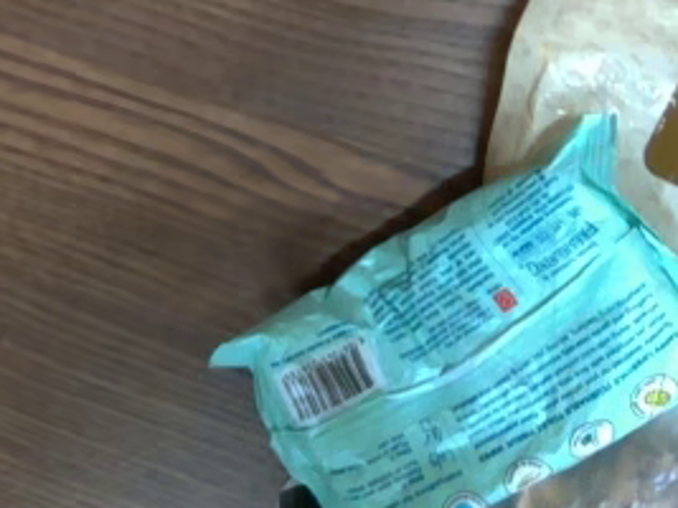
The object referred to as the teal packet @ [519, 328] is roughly 11.5cm long.
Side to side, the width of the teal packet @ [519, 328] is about 7.4cm.
